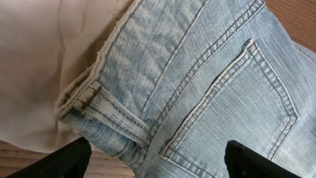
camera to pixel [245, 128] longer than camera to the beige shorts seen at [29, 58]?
Yes.
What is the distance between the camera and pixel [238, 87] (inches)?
6 in.
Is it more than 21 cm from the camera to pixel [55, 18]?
No.
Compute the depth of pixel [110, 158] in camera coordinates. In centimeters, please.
16 cm.
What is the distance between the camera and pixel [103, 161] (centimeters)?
16 cm.
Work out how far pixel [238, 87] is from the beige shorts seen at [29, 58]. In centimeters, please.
17 cm.
